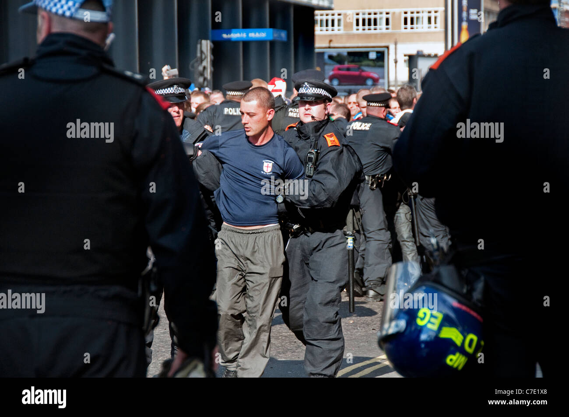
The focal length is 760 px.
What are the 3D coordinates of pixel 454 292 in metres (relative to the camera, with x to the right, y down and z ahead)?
(0.55, 0.27, 2.45)

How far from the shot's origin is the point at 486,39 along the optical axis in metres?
2.60

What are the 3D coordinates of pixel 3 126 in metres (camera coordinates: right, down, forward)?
(-0.84, -0.25, 2.28)

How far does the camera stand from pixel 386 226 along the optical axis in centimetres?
934

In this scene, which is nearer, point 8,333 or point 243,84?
point 8,333

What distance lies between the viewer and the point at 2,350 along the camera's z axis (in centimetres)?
230

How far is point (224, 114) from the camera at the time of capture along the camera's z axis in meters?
9.77

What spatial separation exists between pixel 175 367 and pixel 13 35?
1601cm

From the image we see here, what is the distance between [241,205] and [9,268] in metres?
3.30

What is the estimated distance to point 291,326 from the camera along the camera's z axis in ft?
18.6

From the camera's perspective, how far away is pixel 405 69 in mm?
67938

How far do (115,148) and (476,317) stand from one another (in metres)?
1.26

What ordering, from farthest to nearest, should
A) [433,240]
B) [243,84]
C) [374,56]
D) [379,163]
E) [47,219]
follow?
[374,56] → [243,84] → [379,163] → [433,240] → [47,219]

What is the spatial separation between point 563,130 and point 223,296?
3393 mm

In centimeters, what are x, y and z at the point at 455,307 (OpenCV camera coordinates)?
(54, 32, 241)

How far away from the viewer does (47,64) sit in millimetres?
2318

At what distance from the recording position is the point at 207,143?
19.5 feet

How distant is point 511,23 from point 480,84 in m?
0.25

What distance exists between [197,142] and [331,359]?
243 centimetres

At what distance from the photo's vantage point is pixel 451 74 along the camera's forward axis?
8.47ft

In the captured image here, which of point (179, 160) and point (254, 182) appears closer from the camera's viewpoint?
point (179, 160)

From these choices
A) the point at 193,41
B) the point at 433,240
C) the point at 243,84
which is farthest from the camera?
the point at 193,41

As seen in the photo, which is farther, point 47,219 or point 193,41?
point 193,41
